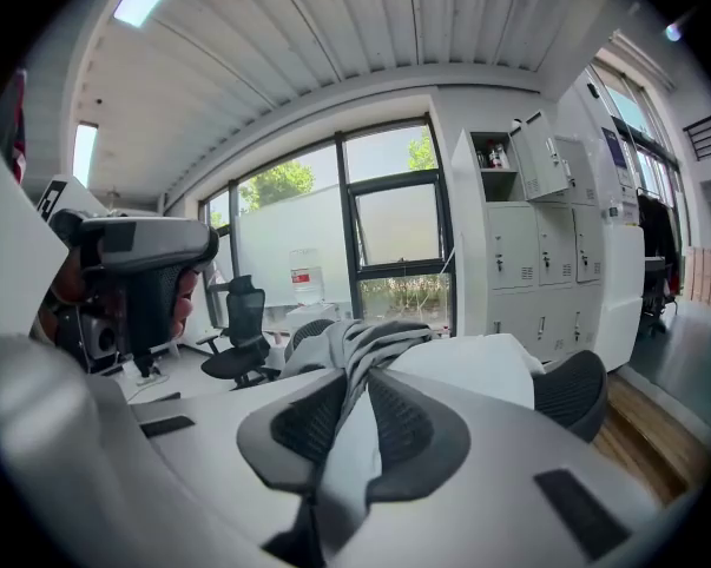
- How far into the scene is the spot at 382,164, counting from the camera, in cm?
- That's 172 centimetres.
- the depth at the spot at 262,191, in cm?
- 218 centimetres.
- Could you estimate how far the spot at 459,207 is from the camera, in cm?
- Its depth is about 119 centimetres.
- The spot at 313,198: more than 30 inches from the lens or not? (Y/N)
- Y.
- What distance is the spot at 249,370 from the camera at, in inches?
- Somewhere near 53 inches.
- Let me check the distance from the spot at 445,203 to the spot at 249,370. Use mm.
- They're about 2376 millimetres apart.
